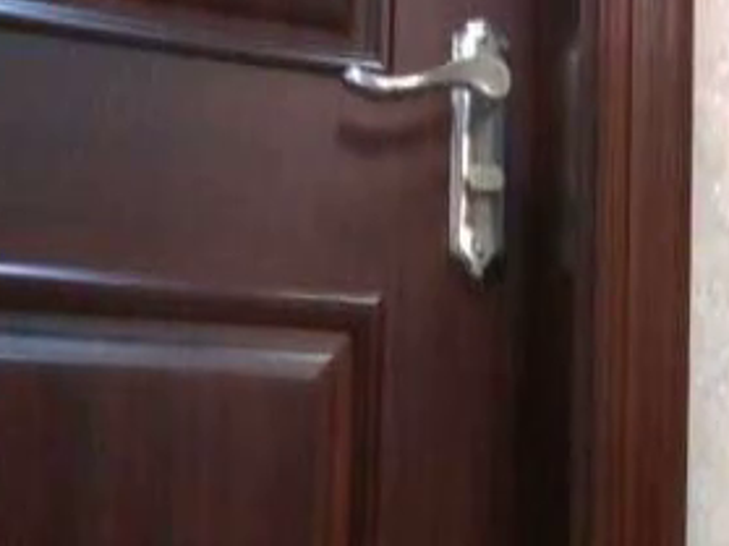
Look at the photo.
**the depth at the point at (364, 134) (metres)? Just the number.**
0.664

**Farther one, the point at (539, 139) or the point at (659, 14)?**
point at (539, 139)

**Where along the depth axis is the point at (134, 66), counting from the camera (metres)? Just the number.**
0.658

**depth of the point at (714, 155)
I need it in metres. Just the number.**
0.579

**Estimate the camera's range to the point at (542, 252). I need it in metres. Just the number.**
0.635

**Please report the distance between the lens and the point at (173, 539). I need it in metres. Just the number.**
0.629

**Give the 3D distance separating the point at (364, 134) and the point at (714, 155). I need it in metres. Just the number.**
0.260

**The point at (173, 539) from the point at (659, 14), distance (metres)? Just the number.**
0.437

